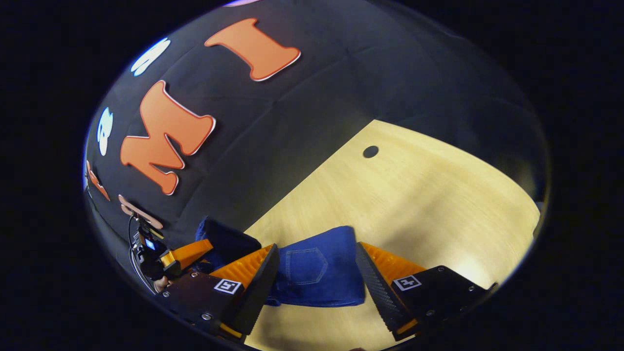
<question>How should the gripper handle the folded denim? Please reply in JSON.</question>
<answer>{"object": "folded denim", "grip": "gentle but firm, holding all the layers together", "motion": "lift slowly and keep it level", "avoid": "pulling on one layer, which could undo the fold"}</answer>
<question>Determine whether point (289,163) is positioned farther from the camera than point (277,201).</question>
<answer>Nope.</answer>
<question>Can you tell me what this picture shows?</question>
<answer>A fisheye view of a gripper with black and orange fingers around folded blue denim on a light wooden table, with big orange letters on a dark surface behind it.</answer>
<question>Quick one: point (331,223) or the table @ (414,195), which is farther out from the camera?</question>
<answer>Point (331,223).</answer>
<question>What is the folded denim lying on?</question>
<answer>A light wooden table</answer>
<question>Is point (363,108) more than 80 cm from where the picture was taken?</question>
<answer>Nope.</answer>
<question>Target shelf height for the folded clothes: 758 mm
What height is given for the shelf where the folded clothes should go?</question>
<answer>The shelf height is given as 758 mm.</answer>
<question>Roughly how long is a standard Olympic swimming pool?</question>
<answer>50 metres</answer>
